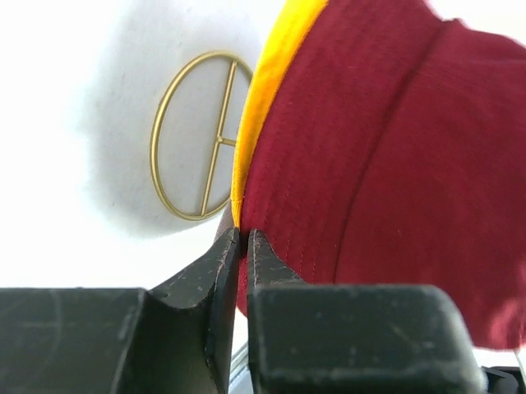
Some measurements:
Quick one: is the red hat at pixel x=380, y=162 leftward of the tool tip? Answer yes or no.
no
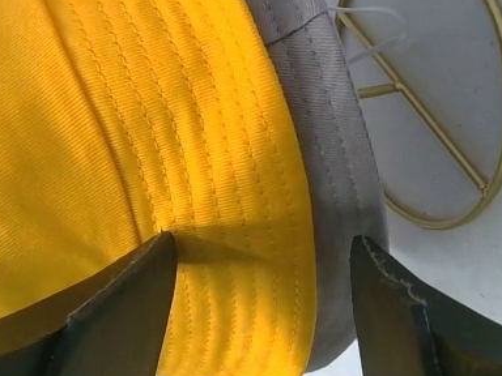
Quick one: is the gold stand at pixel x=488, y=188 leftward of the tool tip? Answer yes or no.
no
